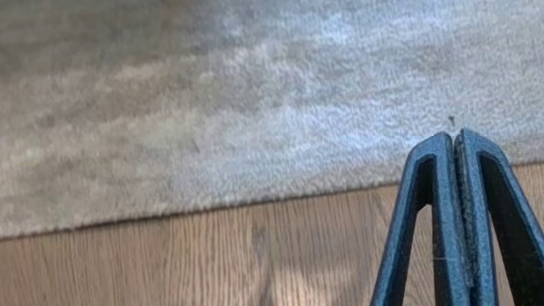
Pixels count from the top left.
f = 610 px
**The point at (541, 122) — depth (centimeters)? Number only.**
64.6

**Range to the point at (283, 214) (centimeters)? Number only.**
70.6

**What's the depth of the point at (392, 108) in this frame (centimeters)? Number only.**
69.7

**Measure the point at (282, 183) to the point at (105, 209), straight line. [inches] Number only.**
8.1

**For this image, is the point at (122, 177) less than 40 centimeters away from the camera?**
No

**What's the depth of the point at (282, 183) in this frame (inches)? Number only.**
27.9

